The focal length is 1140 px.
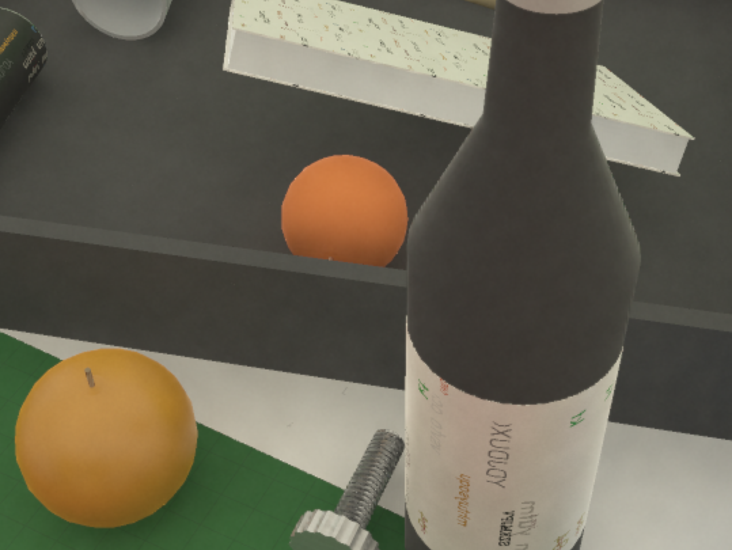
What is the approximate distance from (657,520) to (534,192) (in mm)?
242

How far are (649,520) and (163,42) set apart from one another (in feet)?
1.520

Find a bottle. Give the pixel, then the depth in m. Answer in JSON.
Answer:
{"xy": [519, 288], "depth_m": 0.343}

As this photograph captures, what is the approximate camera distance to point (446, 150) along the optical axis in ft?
2.277

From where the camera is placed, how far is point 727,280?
613mm

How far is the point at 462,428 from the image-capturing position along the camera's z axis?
39.1cm

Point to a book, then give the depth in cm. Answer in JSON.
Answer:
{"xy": [413, 68], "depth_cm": 55.1}

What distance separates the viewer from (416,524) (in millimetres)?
464

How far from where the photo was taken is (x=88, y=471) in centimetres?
47.0

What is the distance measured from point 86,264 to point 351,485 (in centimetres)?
16.9

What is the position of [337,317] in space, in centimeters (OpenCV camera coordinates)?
(-1.4, 2.0, 54.0)

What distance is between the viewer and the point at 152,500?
48.8 centimetres

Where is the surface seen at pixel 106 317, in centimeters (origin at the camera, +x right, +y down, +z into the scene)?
(-13.1, 2.1, 57.7)

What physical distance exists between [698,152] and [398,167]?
18.1 cm

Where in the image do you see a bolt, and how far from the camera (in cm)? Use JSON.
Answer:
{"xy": [342, 530], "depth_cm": 47.2}

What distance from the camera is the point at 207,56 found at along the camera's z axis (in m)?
0.768

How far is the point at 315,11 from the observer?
63.0 centimetres
